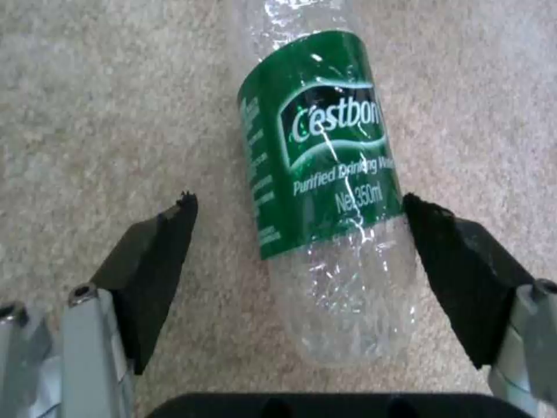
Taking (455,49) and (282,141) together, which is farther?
(455,49)

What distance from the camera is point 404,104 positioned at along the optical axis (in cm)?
18.7

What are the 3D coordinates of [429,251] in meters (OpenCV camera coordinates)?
(0.060, 0.013, 0.111)

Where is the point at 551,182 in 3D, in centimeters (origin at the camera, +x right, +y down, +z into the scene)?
(24.0, -1.8, 24.8)

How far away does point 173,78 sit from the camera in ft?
0.43

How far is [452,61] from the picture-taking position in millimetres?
212

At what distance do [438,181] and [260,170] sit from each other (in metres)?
0.14

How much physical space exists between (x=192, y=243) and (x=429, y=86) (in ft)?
0.59

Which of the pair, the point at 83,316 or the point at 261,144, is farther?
the point at 261,144

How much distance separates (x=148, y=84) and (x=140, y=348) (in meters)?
0.09

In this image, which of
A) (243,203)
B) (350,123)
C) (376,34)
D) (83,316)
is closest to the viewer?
(83,316)

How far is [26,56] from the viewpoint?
0.11 m

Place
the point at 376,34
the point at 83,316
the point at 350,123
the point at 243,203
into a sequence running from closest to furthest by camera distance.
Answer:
the point at 83,316, the point at 350,123, the point at 243,203, the point at 376,34

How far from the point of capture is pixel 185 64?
133 millimetres

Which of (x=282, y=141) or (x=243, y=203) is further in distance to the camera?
(x=243, y=203)

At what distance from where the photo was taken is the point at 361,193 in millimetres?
102

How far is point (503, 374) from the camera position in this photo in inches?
3.15

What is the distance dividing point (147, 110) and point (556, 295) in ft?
0.49

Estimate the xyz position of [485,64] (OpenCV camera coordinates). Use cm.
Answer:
(16.8, -8.9, 22.8)

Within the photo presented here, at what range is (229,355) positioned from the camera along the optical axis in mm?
126

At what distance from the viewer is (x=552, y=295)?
7.1cm

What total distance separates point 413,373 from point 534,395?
0.333ft
